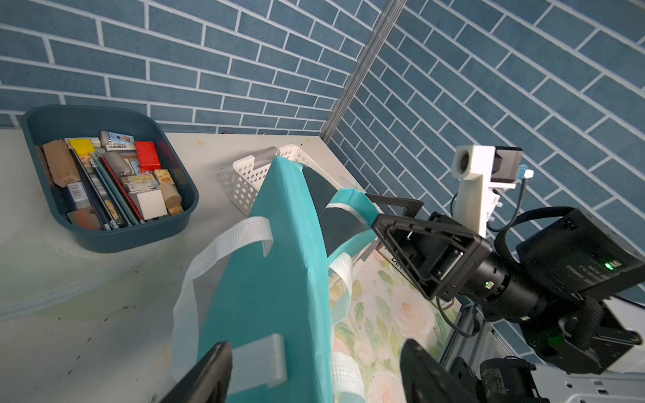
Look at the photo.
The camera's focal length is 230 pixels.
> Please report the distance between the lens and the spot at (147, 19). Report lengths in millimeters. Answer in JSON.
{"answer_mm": 380}
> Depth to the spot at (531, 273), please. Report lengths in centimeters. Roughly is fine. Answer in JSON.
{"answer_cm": 22}
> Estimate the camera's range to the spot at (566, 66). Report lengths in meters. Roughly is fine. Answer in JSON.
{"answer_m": 0.48}
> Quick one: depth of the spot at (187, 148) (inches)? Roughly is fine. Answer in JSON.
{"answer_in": 20}
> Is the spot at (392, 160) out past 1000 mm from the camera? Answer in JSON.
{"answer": false}
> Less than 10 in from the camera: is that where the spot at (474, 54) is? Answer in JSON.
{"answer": false}
